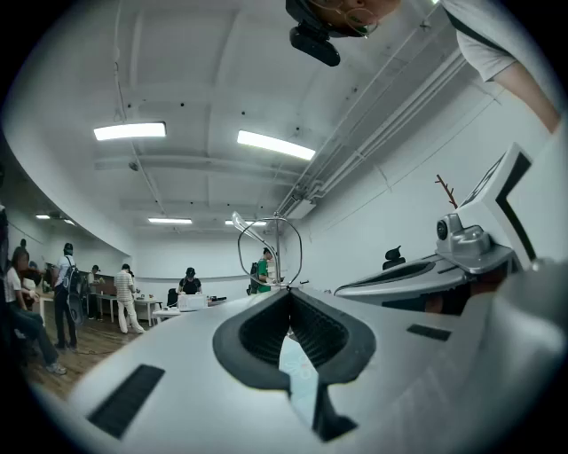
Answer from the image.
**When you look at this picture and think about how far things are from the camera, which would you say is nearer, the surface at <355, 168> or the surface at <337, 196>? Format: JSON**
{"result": "surface at <355, 168>"}

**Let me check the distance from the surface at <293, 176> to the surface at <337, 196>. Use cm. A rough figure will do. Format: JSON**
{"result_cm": 115}

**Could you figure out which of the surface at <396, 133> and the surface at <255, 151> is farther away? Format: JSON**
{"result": "surface at <255, 151>"}

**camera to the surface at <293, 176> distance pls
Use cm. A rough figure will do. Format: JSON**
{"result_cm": 316}

